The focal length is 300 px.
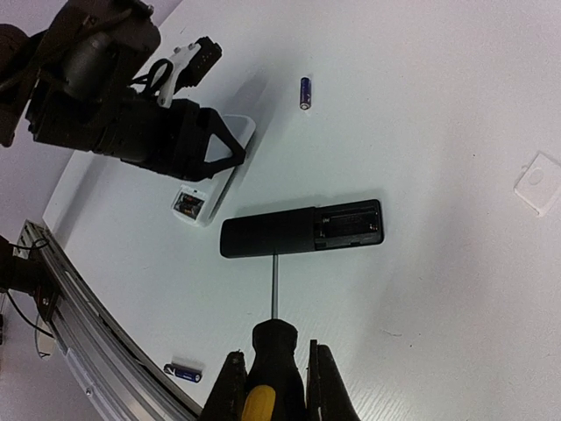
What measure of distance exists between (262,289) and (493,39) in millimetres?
370

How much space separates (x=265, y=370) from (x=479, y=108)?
28.3 cm

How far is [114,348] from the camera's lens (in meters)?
0.312

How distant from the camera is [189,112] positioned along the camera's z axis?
0.232 meters

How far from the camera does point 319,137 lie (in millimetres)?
295

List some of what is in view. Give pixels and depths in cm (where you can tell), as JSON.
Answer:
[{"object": "white remote", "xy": [216, 178]}, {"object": "screwdriver", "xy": [273, 352], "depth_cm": 9.2}]

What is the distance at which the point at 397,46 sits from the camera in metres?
0.294

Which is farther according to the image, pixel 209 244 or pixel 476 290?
pixel 209 244

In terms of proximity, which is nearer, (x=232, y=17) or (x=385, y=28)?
(x=385, y=28)

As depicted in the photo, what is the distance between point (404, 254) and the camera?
21.9 centimetres

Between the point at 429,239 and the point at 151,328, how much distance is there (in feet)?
0.971

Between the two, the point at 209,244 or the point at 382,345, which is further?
the point at 209,244

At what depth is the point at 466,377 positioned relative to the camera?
0.164m

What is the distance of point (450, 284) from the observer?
0.640ft

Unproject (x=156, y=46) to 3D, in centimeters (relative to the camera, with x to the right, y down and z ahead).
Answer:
(-7.3, -10.3, 15.9)

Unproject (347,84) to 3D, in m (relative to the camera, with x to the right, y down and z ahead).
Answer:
(0.080, -0.139, 0.305)

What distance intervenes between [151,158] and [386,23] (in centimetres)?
32.3

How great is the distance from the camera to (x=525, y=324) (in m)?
0.156
